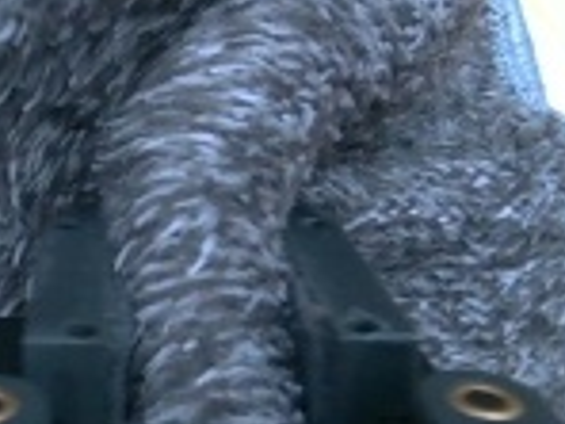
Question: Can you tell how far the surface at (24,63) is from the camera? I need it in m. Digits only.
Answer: 0.085

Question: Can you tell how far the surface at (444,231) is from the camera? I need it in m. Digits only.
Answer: 0.114

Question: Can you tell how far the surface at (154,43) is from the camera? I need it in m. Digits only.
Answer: 0.094

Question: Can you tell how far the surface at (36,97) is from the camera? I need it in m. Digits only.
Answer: 0.087

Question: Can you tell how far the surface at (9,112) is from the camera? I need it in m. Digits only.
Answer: 0.086

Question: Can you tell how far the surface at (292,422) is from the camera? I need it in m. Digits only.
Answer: 0.078

